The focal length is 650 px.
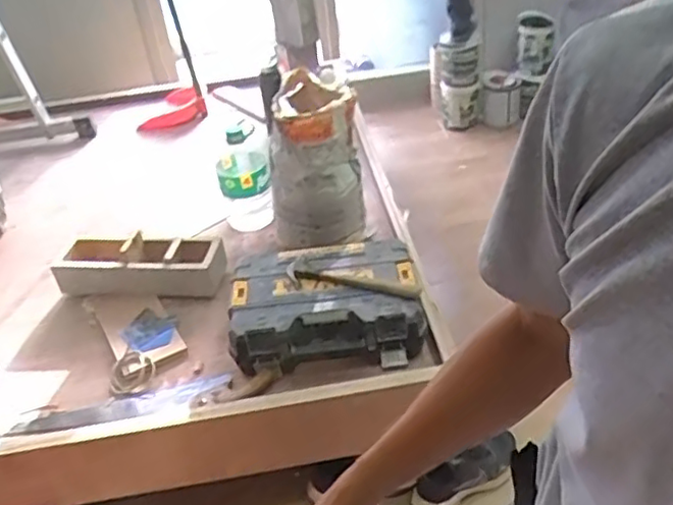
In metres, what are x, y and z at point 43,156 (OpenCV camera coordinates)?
(-0.794, -0.261, 1.766)

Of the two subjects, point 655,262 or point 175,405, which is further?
point 175,405

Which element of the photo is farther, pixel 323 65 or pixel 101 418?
pixel 323 65

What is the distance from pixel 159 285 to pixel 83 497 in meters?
0.465

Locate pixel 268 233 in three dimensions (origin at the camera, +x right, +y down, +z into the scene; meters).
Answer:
(-0.179, -0.050, 1.717)

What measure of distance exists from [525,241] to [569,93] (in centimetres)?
11.9

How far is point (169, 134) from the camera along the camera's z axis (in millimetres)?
1837

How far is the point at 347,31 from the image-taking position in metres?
2.692

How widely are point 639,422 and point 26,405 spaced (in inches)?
52.65

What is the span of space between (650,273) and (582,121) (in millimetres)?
80

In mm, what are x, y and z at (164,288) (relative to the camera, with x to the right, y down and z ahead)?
(-392, 83, 1486)

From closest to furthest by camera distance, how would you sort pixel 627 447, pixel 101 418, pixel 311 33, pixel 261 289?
pixel 627 447
pixel 101 418
pixel 261 289
pixel 311 33

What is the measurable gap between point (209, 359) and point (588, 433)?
1181 mm

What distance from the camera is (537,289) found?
0.406 metres

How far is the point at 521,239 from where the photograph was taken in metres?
0.398

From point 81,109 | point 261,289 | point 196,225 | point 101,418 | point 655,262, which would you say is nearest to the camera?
point 655,262

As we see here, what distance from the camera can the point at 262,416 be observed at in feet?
4.213

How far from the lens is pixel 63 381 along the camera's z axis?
137.4 cm

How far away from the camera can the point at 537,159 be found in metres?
0.363

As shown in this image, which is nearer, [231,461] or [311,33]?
[231,461]

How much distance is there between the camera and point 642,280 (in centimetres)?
25.2

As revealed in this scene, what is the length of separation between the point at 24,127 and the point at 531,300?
5.489 feet

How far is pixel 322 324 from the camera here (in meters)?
1.358
